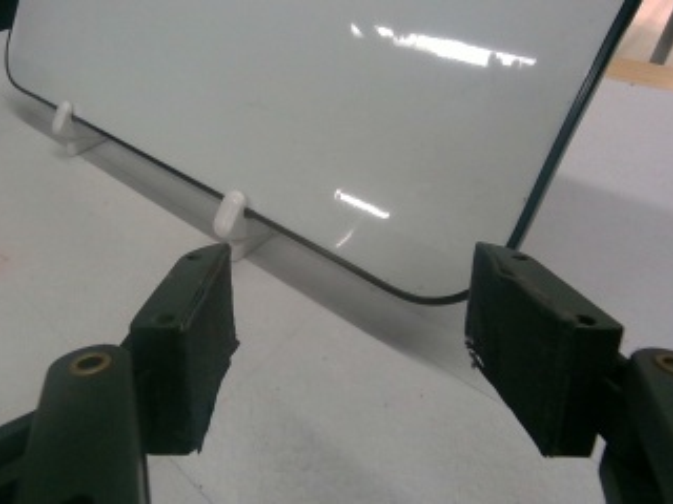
Q: closer to camera: the point at (297, 57) or the point at (104, 395)?
A: The point at (104, 395).
Q: Tell me the distance between the camera and the point at (491, 425).
A: 17.2 cm.
Q: Can you tell how far the point at (278, 59) is from the camera?
A: 21.2 cm.
Q: What's the 3D distance the point at (278, 59) to the point at (491, 425)?
A: 18.0 cm.
